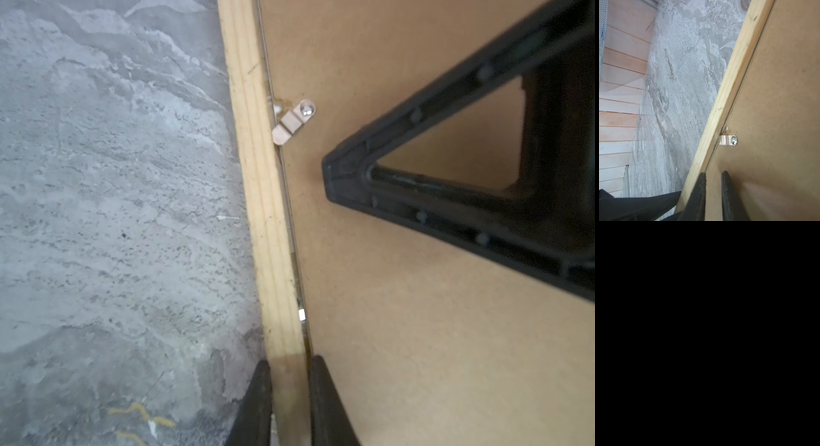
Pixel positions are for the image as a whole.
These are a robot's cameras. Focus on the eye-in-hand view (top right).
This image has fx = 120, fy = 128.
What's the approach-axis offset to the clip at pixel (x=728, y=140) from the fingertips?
Close to 1.3 cm.
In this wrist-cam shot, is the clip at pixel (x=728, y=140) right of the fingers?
Yes
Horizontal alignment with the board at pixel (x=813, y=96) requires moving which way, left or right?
Hmm, right.
